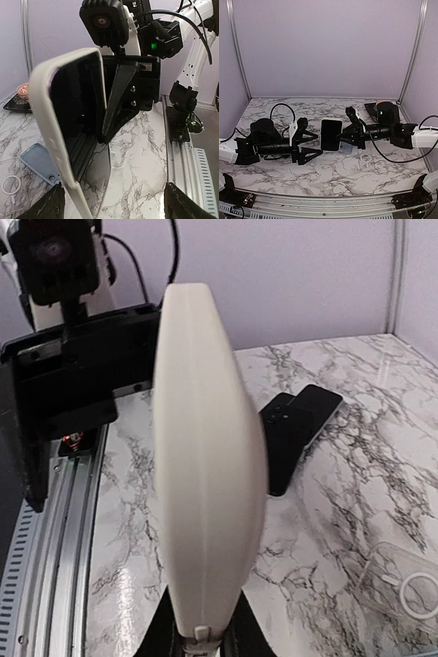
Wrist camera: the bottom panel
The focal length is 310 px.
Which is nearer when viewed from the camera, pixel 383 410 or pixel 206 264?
pixel 383 410

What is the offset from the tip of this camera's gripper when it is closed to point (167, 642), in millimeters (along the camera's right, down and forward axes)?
(-6, -4, -32)

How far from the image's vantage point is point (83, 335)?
0.150 metres

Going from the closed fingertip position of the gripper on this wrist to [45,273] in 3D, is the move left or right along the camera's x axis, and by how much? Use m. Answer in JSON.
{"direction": "left", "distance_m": 0.073}

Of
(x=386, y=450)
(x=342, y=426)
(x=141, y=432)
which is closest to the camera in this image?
(x=386, y=450)

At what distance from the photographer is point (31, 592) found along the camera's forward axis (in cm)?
29.7

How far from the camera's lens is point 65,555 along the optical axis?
34.0 centimetres

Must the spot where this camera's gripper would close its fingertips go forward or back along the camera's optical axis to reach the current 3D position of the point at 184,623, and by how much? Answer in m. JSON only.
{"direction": "back", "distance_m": 0.035}

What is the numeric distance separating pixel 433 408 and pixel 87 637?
0.627 metres

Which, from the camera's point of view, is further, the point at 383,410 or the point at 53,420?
the point at 383,410

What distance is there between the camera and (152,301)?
2.094 ft

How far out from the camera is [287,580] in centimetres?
30.0

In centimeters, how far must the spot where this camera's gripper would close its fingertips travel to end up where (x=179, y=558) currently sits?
5.9

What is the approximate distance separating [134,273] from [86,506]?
485 millimetres

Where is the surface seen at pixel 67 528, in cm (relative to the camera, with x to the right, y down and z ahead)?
(-19.7, 12.1, 37.0)

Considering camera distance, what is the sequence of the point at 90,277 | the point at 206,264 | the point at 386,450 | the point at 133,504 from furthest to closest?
the point at 206,264 → the point at 386,450 → the point at 133,504 → the point at 90,277

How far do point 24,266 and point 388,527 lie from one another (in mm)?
407

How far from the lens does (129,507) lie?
390 mm

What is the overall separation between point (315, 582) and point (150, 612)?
0.173 m

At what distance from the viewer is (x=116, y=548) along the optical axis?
0.345 m

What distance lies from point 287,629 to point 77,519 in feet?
0.958

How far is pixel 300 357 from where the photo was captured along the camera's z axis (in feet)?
2.133

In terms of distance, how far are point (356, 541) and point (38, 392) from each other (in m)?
0.341

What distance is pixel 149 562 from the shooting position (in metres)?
0.329

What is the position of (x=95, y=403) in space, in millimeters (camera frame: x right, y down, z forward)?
(-78, -22, 189)

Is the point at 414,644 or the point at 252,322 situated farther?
the point at 252,322

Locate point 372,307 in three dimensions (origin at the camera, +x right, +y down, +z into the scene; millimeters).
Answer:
(420, -348, 736)
